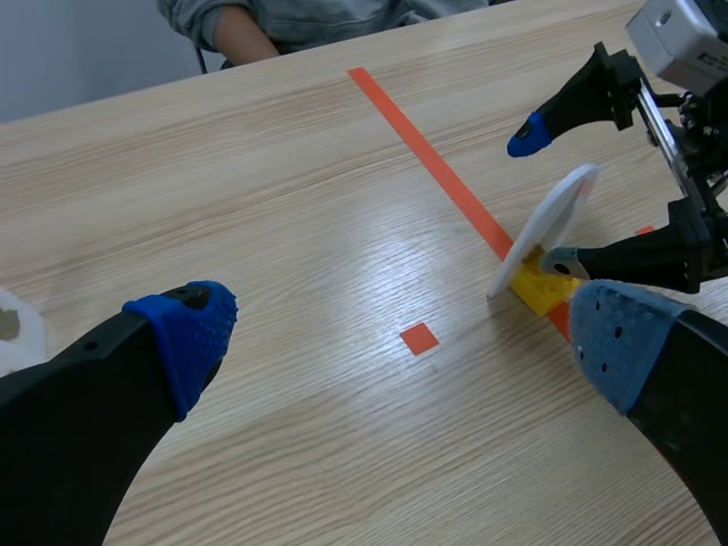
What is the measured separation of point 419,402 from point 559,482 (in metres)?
0.091

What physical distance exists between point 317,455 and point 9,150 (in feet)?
1.352

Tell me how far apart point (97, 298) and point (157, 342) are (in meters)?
0.283

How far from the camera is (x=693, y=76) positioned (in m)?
0.197

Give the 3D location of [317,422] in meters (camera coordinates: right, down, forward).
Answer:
(-0.031, 0.086, 0.274)

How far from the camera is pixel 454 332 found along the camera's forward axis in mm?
309

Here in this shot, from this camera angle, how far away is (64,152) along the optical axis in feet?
1.359

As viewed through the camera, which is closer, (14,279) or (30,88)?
(14,279)

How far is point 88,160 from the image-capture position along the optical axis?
40.8 cm

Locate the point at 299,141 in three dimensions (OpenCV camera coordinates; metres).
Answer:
(-0.065, -0.133, 0.422)

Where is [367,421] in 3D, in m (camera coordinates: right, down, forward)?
(0.000, 0.085, 0.274)

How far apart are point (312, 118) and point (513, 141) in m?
0.208

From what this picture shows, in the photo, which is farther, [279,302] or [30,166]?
[30,166]

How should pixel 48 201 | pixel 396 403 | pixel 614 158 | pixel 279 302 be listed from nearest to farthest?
pixel 396 403, pixel 279 302, pixel 48 201, pixel 614 158

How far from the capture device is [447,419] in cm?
27.5

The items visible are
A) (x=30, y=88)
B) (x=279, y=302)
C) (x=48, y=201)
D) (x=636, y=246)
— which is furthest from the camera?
(x=30, y=88)

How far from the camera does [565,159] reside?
409 millimetres

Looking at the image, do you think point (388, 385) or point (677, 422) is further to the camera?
point (388, 385)

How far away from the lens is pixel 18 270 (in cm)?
33.9

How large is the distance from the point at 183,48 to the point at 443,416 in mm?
1005

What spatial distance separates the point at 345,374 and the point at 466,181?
207 millimetres

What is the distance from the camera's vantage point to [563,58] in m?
0.505

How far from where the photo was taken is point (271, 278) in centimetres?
33.4
